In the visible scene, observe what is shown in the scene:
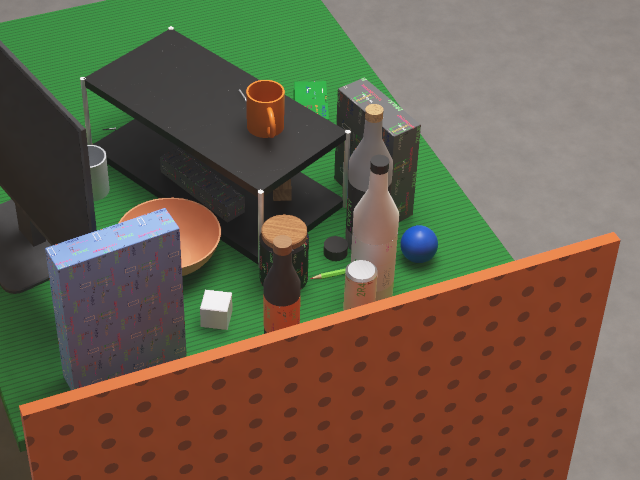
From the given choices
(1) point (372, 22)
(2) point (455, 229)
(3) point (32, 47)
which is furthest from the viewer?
(1) point (372, 22)

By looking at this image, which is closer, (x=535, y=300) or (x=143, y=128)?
(x=535, y=300)

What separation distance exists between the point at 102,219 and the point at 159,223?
45.7cm

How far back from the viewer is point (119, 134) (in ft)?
9.318

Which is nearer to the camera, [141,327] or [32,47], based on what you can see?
[141,327]

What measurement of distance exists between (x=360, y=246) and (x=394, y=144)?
21.4 cm

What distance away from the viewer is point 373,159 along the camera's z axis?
7.756 feet

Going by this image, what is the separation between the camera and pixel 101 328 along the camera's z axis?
2305 millimetres

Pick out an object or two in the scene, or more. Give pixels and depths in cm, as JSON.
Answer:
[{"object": "cap", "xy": [335, 248], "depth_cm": 261.7}, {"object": "monitor", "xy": [38, 176], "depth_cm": 240.3}]

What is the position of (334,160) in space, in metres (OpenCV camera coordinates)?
(0.028, -0.153, 2.826)

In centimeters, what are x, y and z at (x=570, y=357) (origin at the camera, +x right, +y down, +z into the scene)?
(41.5, 19.5, 244.0)

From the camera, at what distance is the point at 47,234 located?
2488 mm

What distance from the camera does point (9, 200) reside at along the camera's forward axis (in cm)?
270.5

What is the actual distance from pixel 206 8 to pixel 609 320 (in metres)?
1.188

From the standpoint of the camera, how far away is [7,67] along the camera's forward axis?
2313 mm

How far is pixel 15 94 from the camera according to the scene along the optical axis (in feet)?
7.655

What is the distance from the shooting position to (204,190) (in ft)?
8.761

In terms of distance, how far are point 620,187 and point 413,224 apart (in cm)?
127.2
